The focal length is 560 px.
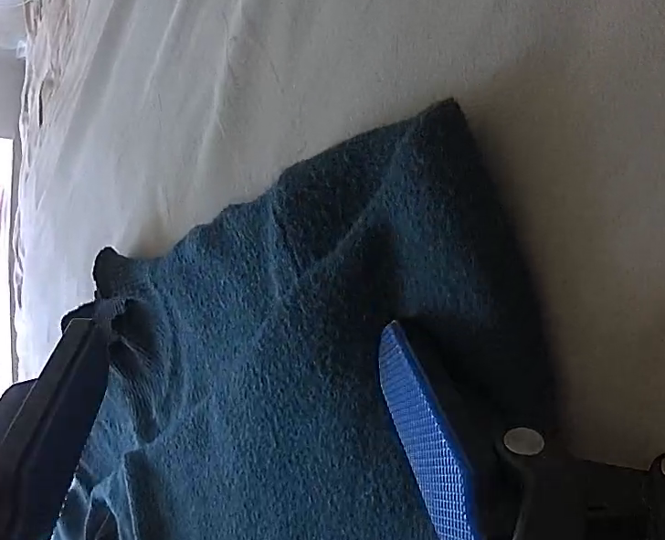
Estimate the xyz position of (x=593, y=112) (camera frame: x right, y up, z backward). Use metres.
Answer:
(0.048, 0.026, -0.092)

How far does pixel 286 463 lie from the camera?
0.570 feet

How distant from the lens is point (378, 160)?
143 millimetres

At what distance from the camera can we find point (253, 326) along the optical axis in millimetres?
197

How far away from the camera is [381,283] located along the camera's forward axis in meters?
0.14

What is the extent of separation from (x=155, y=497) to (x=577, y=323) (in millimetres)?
254

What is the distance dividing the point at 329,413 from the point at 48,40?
39.49 inches

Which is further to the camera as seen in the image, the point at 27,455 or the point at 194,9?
the point at 194,9

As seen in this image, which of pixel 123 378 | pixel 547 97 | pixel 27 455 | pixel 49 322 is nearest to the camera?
pixel 27 455

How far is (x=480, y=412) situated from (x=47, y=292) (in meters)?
0.66

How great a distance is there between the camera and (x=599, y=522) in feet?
0.24

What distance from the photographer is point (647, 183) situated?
8.4 centimetres

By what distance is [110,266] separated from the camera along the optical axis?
1.099 ft

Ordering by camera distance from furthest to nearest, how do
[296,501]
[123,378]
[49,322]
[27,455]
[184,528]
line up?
[49,322] → [123,378] → [184,528] → [296,501] → [27,455]

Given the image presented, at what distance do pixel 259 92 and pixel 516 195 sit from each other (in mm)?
117

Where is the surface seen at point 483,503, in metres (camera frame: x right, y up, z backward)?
(0.023, -0.035, -0.078)

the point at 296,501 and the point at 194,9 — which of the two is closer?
the point at 296,501

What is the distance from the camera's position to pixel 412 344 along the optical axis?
0.12 metres

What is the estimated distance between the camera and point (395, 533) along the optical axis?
13.6 centimetres

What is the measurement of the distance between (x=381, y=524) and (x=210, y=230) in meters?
0.13

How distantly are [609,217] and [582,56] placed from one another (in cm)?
3.0

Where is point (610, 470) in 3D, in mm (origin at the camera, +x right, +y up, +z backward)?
(47, -34, -82)
